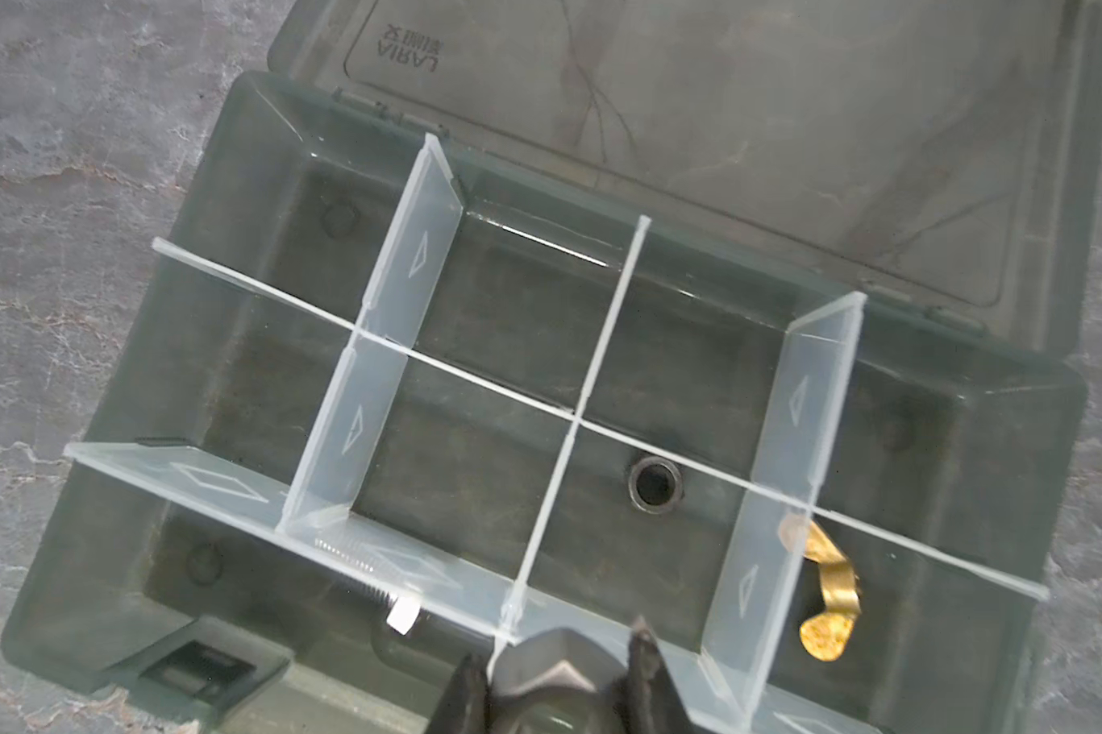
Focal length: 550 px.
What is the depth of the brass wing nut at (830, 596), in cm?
19.1
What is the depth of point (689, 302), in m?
0.221
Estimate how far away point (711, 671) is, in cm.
18.6
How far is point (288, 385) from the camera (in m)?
0.225
